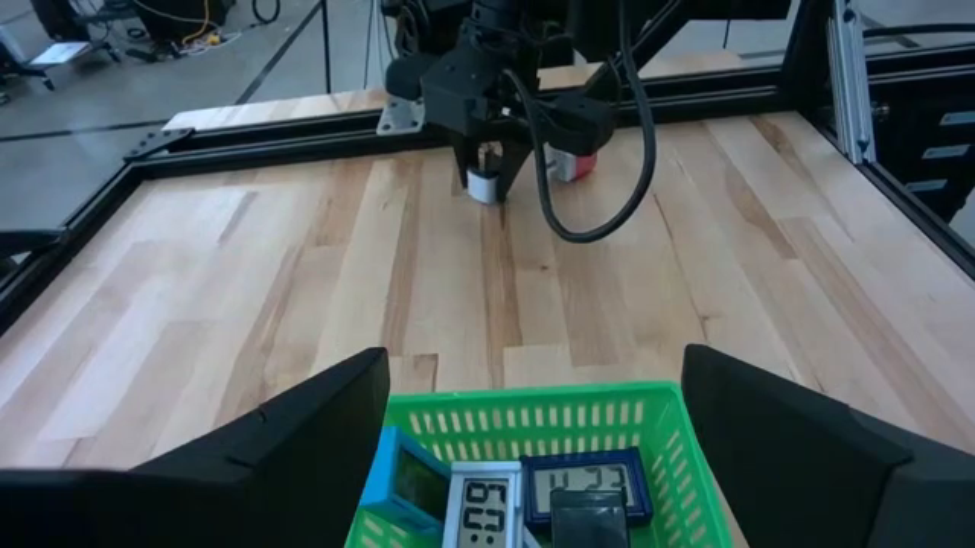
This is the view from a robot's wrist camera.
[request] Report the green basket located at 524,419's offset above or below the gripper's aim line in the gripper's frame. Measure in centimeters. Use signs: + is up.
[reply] -9.5
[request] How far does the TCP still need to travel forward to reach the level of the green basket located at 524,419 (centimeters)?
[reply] 11.2
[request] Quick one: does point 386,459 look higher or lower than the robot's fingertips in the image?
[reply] lower
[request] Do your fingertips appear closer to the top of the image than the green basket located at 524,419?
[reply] yes
